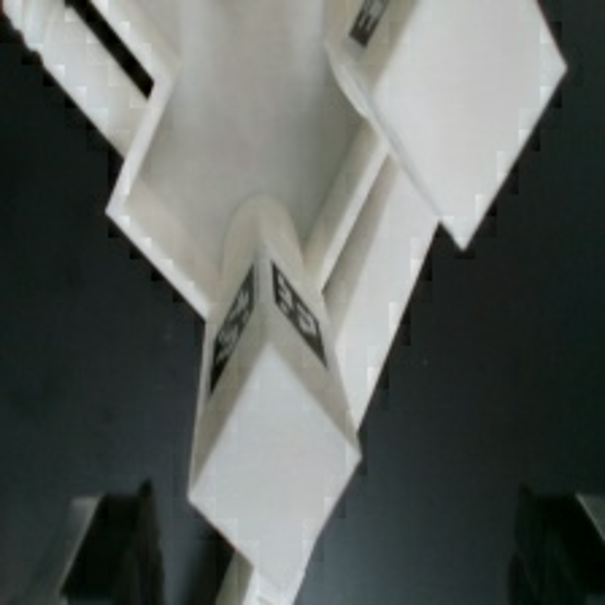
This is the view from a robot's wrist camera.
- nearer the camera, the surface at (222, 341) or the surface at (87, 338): the surface at (222, 341)
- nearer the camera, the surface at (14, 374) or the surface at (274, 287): the surface at (274, 287)
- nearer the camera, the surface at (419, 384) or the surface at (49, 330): the surface at (49, 330)
